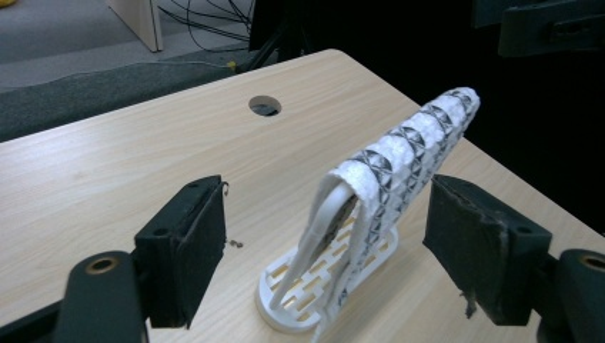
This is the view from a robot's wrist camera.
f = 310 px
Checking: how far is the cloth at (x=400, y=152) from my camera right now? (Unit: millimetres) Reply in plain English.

Maybe 152 millimetres.

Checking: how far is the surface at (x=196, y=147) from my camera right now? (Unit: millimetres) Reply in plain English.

Maybe 383 millimetres.

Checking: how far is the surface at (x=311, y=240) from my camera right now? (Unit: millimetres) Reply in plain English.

Maybe 155 millimetres.

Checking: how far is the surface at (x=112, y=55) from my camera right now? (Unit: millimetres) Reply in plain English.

Maybe 1437 millimetres.

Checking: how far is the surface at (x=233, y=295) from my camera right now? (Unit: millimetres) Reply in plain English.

Maybe 280 millimetres.

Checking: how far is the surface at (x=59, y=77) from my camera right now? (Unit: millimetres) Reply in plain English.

Maybe 1267 millimetres.

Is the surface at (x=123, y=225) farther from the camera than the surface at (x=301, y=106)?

No.

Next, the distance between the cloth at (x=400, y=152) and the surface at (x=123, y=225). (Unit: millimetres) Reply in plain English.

Straight line: 274 millimetres.

